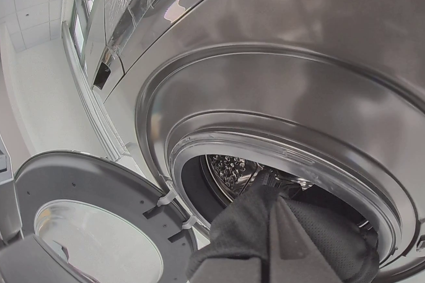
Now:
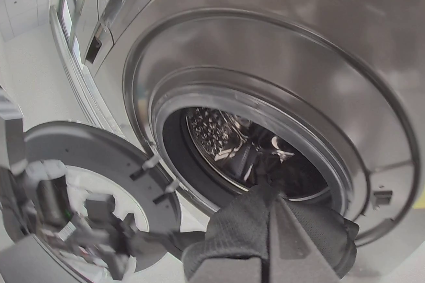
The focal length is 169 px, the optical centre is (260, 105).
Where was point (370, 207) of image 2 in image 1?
[413, 249]
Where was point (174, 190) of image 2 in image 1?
[191, 227]
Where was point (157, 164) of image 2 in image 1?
[173, 200]
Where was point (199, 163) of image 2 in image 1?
[221, 202]
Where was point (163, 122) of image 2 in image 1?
[182, 165]
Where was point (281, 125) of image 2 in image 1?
[335, 184]
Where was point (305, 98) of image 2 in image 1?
[367, 155]
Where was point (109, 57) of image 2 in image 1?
[120, 87]
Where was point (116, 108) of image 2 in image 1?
[128, 140]
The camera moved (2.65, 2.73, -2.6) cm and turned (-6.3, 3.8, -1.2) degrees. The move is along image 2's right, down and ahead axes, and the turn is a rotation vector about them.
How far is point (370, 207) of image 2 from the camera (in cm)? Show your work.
Match in image 1: (413, 249)
Lens distortion: too large to triangulate
Estimated depth ≈ 15.8 cm
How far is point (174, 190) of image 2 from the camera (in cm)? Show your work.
Match in image 1: (191, 227)
Lens distortion: too large to triangulate
Estimated depth ≈ 33.7 cm
